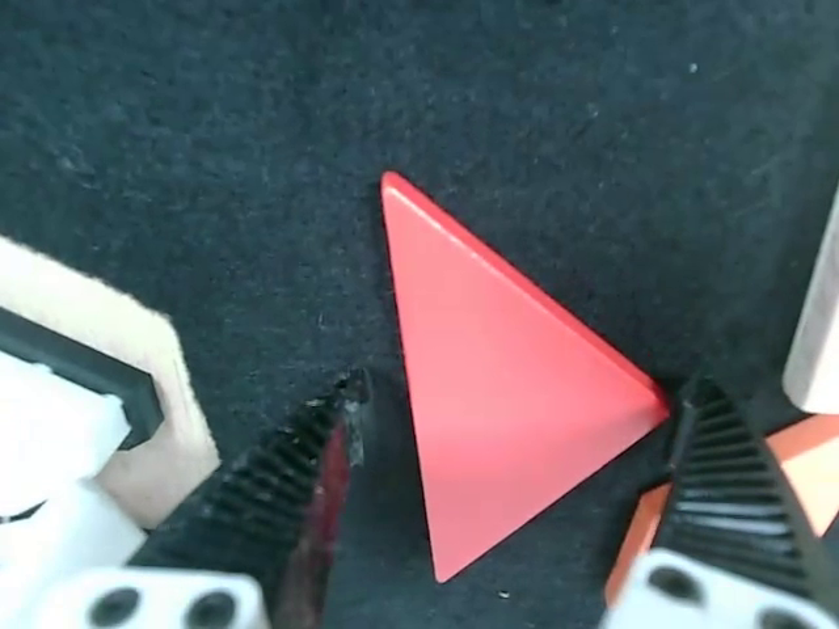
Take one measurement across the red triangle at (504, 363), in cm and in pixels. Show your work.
Real size: about 4.0 cm
Opposite edges: (407, 378), (612, 348)
Size in the image = sqrt((612 - 407)^2 + (378 - 348)^2) = 207 px
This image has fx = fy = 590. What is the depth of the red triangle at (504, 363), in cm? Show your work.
Depth = focal length * real size / size in the image = 590 * 4.0 / 207 = 11.4 cm
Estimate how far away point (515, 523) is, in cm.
13.4
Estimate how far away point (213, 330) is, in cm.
11.7
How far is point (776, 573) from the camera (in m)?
0.077
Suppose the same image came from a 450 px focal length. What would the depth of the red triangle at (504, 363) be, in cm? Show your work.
Depth = focal length * real size / size in the image = 450 * 4.0 / 207 = 8.7 cm
